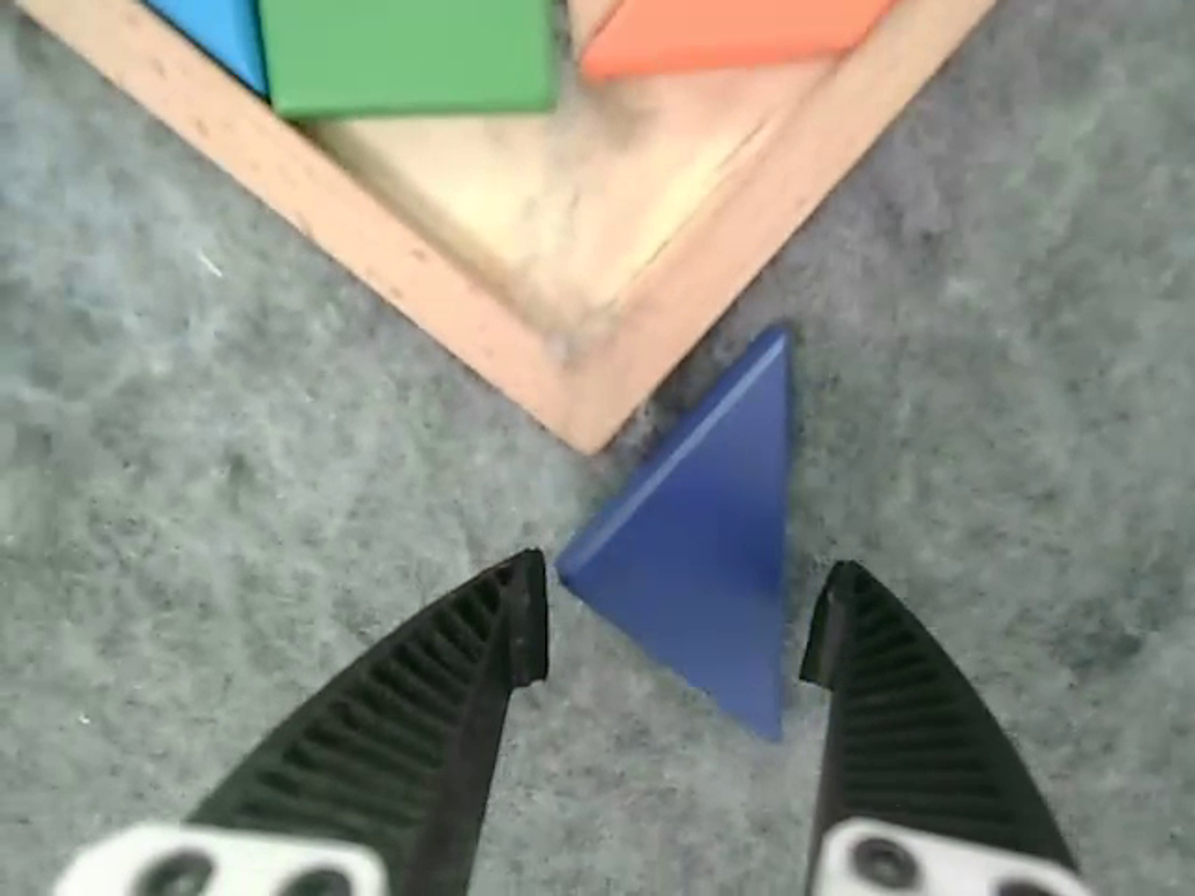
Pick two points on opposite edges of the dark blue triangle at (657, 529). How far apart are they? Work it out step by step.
Actual span ≈ 2.8 cm
Opposite edges: (584, 528), (785, 533)
Span in pixels = √((785 − 584)² + (533 − 528)²) = 201 px
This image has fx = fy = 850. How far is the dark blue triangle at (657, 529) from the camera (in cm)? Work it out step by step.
Depth = focal length × actual span / span in pixels = 850 × 2.8 / 201 = 11.8 cm
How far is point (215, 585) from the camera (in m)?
0.138
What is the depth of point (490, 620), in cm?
11.0
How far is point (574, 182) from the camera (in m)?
0.118
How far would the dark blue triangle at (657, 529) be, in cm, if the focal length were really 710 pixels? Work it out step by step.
Depth = focal length × actual span / span in pixels = 710 × 2.8 / 201 = 9.9 cm
